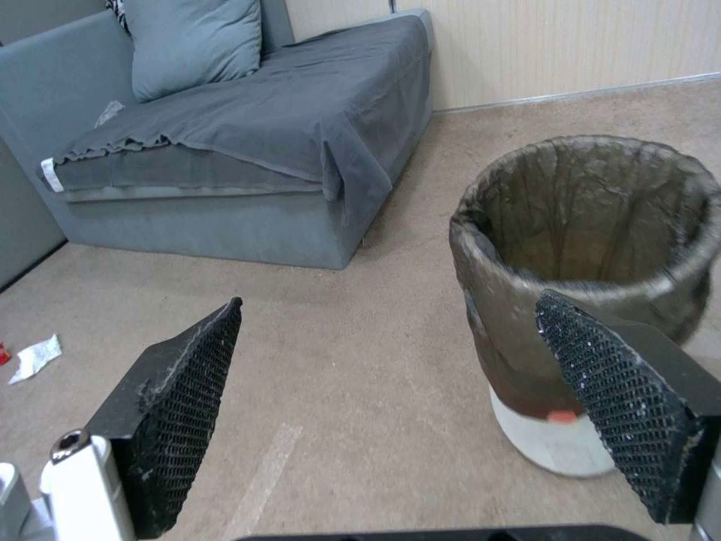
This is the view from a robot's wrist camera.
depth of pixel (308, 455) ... 58.1 centimetres
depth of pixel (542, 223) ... 52.7 centimetres
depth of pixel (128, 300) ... 106.7 centimetres
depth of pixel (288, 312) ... 83.4 centimetres
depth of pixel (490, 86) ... 128.5 centimetres
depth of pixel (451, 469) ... 51.7 centimetres
